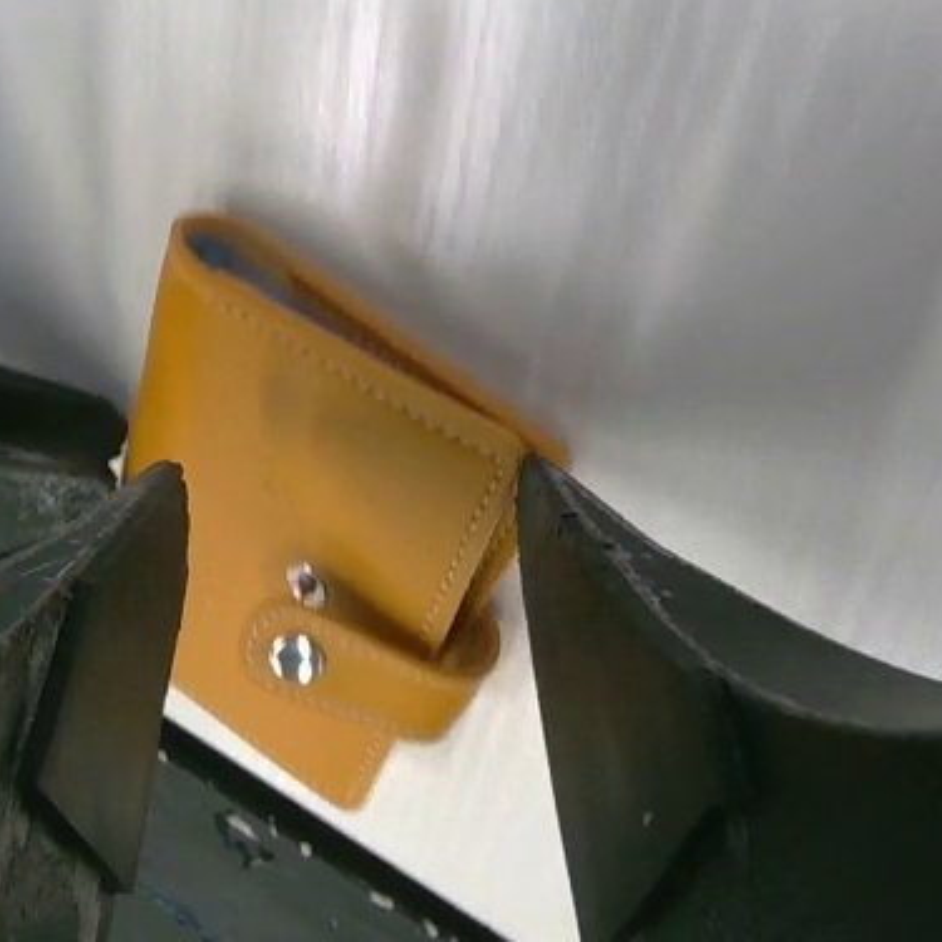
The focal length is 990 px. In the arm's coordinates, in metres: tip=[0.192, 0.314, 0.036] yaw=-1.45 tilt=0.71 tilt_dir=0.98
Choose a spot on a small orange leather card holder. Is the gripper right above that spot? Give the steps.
Small orange leather card holder: at (347, 463)
Where the gripper would land: (380, 459)
Gap right in the picture ~ -0.006 m
Gap up in the picture ~ -0.002 m
Picture right, in the arm's axes = (cos(yaw), sin(yaw)) = (cos(-1.45), sin(-1.45)) = (0.121, -0.993)
Picture up, in the arm's axes = (-sin(yaw), cos(yaw)) = (0.993, 0.121)
Move = gap right * picture right + gap up * picture up = -0.006 * (0.121, -0.993) + (-0.002) * (0.993, 0.121) = (-0.003, 0.006) m
Target = tip + move = (0.192, 0.314) + (-0.003, 0.006) = (0.189, 0.320) m
Distance to move = sqrt((-0.003)**2 + 0.006**2) = 0.007 m
Lined up (within 0.02 m)? 0.007 < 0.02, so yes
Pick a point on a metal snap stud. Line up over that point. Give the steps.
Metal snap stud: at (292, 654)
Where the gripper would land: (380, 459)
Gap right in the picture ~ -0.014 m
Gap up in the picture ~ -0.042 m
Picture right, in the arm's axes = (cos(yaw), sin(yaw)) = (cos(-1.45), sin(-1.45)) = (0.121, -0.993)
Picture up, in the arm's axes = (-sin(yaw), cos(yaw)) = (0.993, 0.121)
Move = gap right * picture right + gap up * picture up = -0.014 * (0.121, -0.993) + (-0.042) * (0.993, 0.121) = (-0.043, 0.009) m
Target = tip + move = (0.192, 0.314) + (-0.043, 0.009) = (0.149, 0.323) m
Distance to move = sqrt((-0.043)**2 + 0.009**2) = 0.044 m
Already lined up (within 0.02 m)? 0.044 >= 0.02, so no
